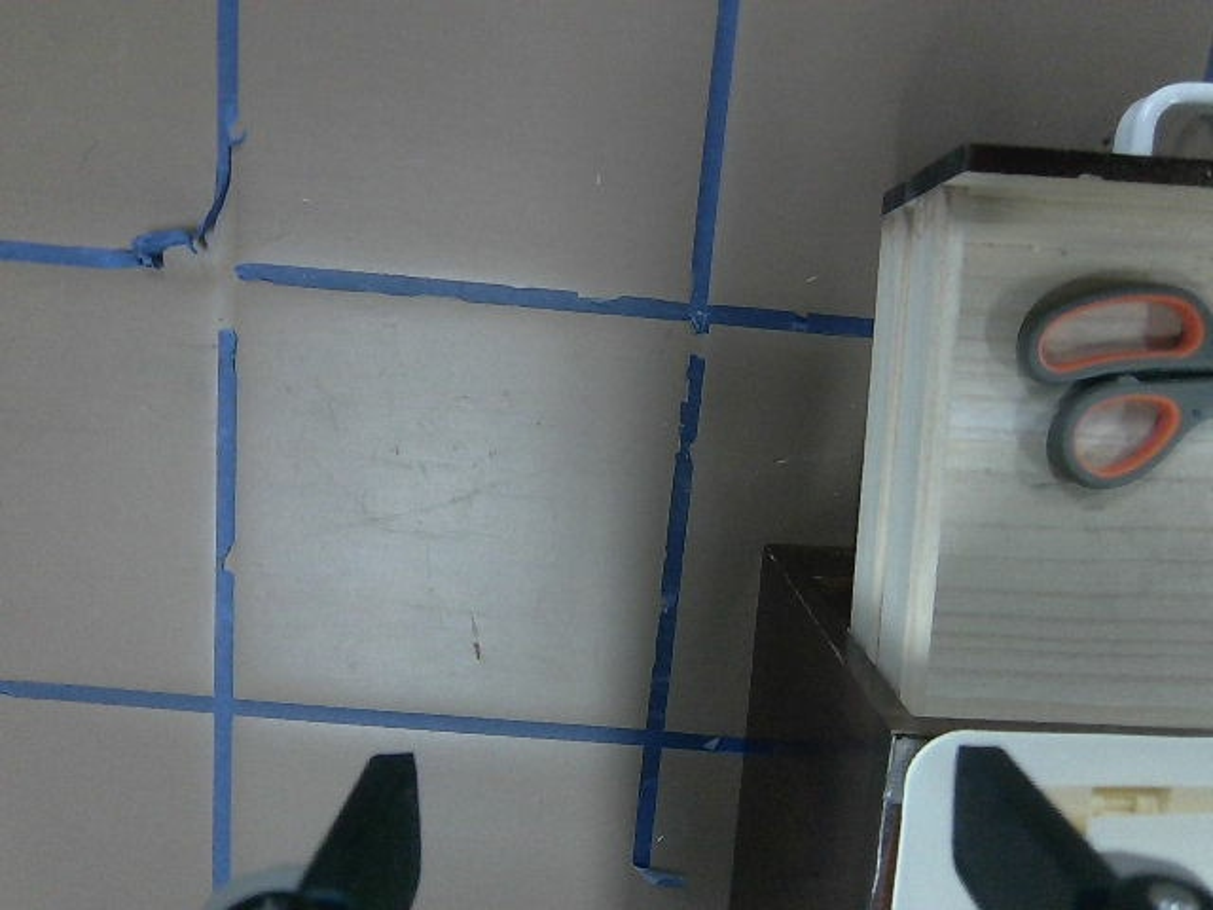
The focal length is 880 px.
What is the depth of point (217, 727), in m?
0.490
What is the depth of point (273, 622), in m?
0.479
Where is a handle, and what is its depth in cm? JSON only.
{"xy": [1113, 427], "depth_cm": 34.6}
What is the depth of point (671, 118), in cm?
43.3
